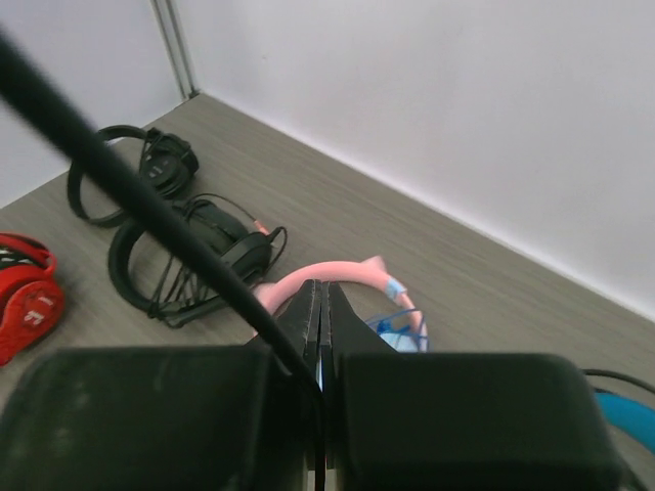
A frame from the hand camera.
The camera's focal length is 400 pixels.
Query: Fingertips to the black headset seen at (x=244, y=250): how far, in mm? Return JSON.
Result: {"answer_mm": 303}
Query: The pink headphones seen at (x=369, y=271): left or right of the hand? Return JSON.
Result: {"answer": "right"}
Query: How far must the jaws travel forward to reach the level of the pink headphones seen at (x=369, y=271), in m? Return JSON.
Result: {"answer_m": 0.196}
